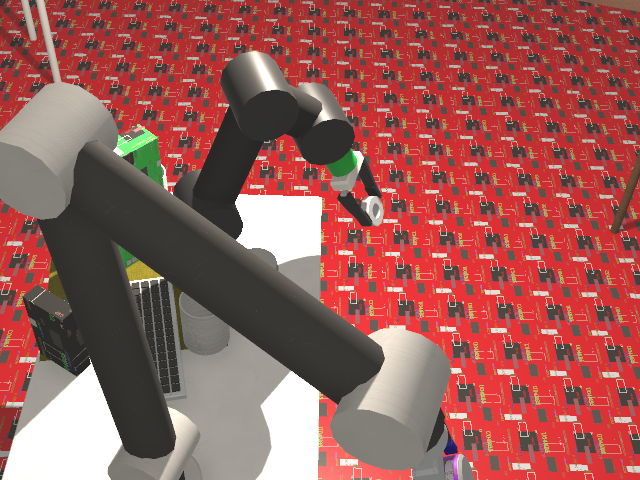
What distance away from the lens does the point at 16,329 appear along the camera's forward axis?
2.651 meters

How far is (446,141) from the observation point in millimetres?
3331

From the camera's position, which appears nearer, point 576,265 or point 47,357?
point 47,357

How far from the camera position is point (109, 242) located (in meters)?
1.084

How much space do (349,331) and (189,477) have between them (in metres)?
0.654

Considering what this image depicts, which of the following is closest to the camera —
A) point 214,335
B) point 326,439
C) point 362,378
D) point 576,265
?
point 362,378

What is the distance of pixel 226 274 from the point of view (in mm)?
960

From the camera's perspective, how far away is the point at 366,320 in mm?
2716

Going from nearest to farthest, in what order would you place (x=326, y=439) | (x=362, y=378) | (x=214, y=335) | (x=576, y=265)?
(x=362, y=378) → (x=214, y=335) → (x=326, y=439) → (x=576, y=265)

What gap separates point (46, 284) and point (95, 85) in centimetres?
104.8

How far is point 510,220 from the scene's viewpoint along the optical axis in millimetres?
3043

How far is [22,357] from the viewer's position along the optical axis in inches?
101.59

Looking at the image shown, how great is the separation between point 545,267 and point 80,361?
1.713 metres

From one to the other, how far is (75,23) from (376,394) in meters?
3.272

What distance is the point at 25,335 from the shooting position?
2.636 meters

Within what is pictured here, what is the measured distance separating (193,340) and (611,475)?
129.8 cm

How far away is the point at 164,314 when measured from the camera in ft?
5.793

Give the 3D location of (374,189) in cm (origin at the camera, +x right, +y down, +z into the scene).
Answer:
(11.5, -10.7, 187.4)

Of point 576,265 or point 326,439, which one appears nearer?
point 326,439

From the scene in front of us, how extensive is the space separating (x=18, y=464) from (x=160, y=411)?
0.388 m

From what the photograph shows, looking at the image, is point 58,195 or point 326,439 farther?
point 326,439

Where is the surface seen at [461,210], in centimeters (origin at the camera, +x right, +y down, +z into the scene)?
(48.9, -10.2, 307.0)

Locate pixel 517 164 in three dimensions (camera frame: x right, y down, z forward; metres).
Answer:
(0.723, -0.276, 3.250)
